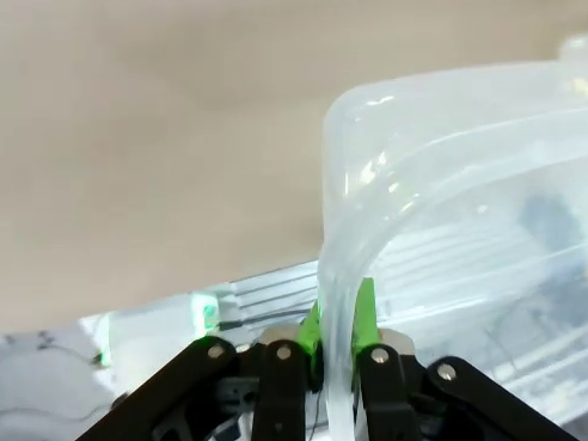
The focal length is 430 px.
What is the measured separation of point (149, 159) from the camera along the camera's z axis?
12.94 inches

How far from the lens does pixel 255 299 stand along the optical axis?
64.8 cm

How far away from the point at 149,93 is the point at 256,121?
0.09 metres

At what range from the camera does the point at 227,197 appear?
36.6 cm

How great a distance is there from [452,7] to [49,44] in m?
0.31

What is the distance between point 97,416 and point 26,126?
221.0cm

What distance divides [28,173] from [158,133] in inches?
4.68

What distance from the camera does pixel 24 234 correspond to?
1.119 ft

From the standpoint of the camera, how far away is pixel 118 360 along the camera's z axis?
0.50m

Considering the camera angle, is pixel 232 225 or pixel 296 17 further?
pixel 232 225

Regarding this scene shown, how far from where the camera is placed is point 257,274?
0.43 m

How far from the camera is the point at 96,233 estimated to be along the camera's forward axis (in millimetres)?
358

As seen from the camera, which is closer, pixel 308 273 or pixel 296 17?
pixel 296 17

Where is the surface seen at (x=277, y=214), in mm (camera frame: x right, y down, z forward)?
(-15, -5, 389)

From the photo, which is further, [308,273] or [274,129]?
[308,273]

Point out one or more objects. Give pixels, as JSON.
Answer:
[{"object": "big tub", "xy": [475, 121]}]

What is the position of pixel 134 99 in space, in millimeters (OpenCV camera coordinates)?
(-118, -87, 296)

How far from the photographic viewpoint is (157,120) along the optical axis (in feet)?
1.02
